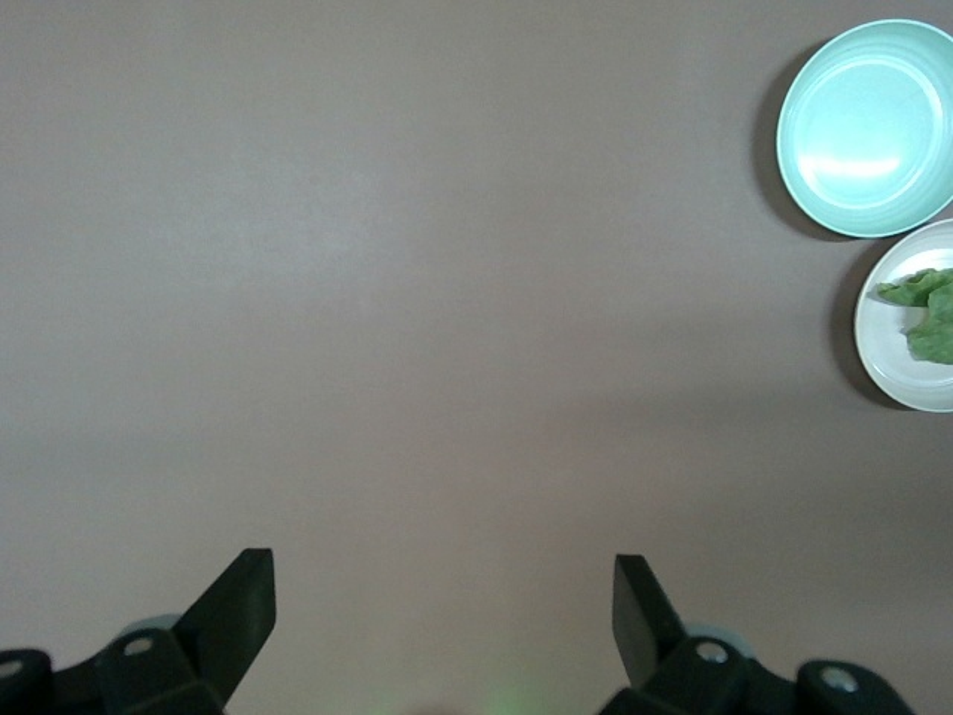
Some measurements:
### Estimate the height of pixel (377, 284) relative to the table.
0.0 cm

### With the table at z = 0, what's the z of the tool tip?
46.0 cm

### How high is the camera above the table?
61.1 cm

